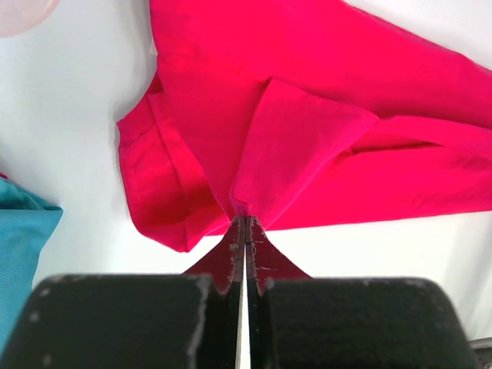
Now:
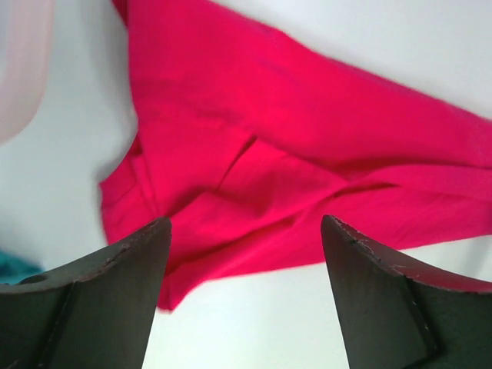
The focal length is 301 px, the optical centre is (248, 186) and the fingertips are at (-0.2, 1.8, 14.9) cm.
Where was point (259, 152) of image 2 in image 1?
[281, 94]
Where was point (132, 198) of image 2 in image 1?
[150, 138]
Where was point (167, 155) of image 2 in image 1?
[187, 95]
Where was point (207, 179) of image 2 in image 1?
[230, 120]
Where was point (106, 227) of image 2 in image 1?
[123, 167]
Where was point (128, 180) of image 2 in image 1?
[147, 119]
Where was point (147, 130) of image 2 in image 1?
[167, 73]
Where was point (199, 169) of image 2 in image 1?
[220, 111]
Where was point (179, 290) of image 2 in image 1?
[195, 234]
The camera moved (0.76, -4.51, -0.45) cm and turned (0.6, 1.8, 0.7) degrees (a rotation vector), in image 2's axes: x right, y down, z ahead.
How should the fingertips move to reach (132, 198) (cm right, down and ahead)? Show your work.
Match in image 1: (150, 138)
Lens distortion: small
Corrected for the turn = (150, 138) rotated by (-0.6, -1.8, -0.7) degrees = (139, 142)
Parallax in y = 142 − 198 = -56 px
Pixels from centre = 142 − 186 = -44 px
Depth = (focal length × move down − pixels from centre × move ahead) / parallax = (301 × (-4.51) − (-44) × (-0.45)) / (-56) = (-1357.51 − 19.8) / (-56) = -1377.31 / (-56) = 24.6 cm
Right of the camera = (x − centre x) × depth / focal length = (132 − 248) × 24.6 / 301 = -9.5 cm
Down from the camera = (y − centre y) × depth / focal length = (198 − 186) × 24.6 / 301 = 1.0 cm
From the fingertips = (right, down, depth) − fingertips = (-9.5, 1.0, 24.6) − (-0.2, 1.8, 14.9) = (-9.3, -0.8, 9.7) cm
Is that point where the fingertips would close? no
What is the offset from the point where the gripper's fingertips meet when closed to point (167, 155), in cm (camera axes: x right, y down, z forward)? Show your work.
Match in image 1: (187, 95)
Lens distortion: small
Corrected for the turn = (187, 95) rotated by (-0.6, -1.8, -0.7) degrees = (176, 99)
Parallax in y = 99 − 155 = -56 px
Pixels from centre = 99 − 186 = -87 px
Depth = (focal length × move down − pixels from centre × move ahead) / parallax = (301 × (-4.51) − (-87) × (-0.45)) / (-56) = (-1357.51 − 39.15) / (-56) = -1396.66 / (-56) = 24.9 cm
Right of the camera = (x − centre x) × depth / focal length = (167 − 248) × 24.9 / 301 = -6.7 cm
Down from the camera = (y − centre y) × depth / focal length = (155 − 186) × 24.9 / 301 = -2.6 cm
From the fingertips = (right, down, depth) − fingertips = (-6.7, -2.6, 24.9) − (-0.2, 1.8, 14.9) = (-6.5, -4.4, 10.0) cm
Is that point where the fingertips would close? no
